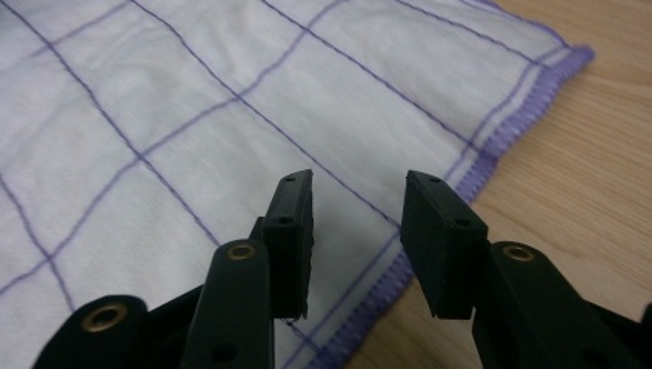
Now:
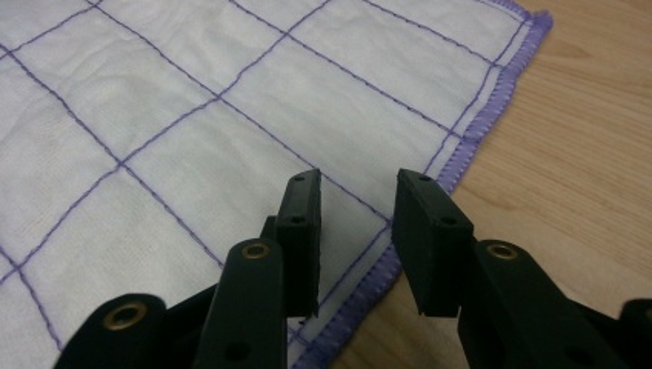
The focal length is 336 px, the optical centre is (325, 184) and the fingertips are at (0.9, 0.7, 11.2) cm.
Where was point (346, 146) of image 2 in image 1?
[362, 153]
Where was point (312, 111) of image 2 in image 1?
[332, 115]
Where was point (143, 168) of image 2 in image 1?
[163, 163]
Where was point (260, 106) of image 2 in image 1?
[279, 108]
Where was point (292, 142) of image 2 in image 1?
[309, 146]
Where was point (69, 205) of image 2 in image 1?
[93, 198]
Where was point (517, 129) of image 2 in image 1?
[554, 149]
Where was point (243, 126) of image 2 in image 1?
[262, 128]
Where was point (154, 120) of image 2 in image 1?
[175, 115]
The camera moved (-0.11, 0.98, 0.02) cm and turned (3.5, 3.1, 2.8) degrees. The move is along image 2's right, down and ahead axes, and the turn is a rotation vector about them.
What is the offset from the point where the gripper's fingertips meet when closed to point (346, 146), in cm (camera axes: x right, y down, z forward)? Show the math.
Same point in image 1: (362, 153)
Lens distortion: small
Without the rotation = (362, 153) rotated by (-3.5, -3.1, -2.8) degrees = (343, 172)
Shift in y = 172 - 146 = 26 px
Pixels from centre = 172 - 184 = -12 px
Depth = (focal length · move down - pixels from centre · move ahead) / shift = (336 · 0.98 - (-12) · 0.02) / 26 = (329.28 - (-0.24)) / 26 = 329.52 / 26 = 12.7 cm
Right of the camera = (x - centre x) · depth / focal length = (346 - 325) · 12.7 / 336 = 0.8 cm
Down from the camera = (y - centre y) · depth / focal length = (146 - 184) · 12.7 / 336 = -1.4 cm
From the fingertips = (right, down, depth) - fingertips = (0.8, -1.4, 12.7) - (0.9, 0.7, 11.2) = (-0.1, -2.1, 1.5) cm
Is that point where the fingertips would close? no
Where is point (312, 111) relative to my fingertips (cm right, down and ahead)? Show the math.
Same point in image 1: (332, 115)
Lens distortion: small
Without the rotation = (332, 115) rotated by (-3.5, -3.1, -2.8) degrees = (311, 136)
Shift in y = 136 - 111 = 25 px
Pixels from centre = 136 - 184 = -48 px
Depth = (focal length · move down - pixels from centre · move ahead) / shift = (336 · 0.98 - (-48) · 0.02) / 25 = (329.28 - (-0.96)) / 25 = 330.24 / 25 = 13.2 cm
Right of the camera = (x - centre x) · depth / focal length = (312 - 325) · 13.2 / 336 = -0.5 cm
Down from the camera = (y - centre y) · depth / focal length = (111 - 184) · 13.2 / 336 = -2.9 cm
From the fingertips = (right, down, depth) - fingertips = (-0.5, -2.9, 13.2) - (0.9, 0.7, 11.2) = (-1.4, -3.6, 2.0) cm
Is that point where the fingertips would close? no
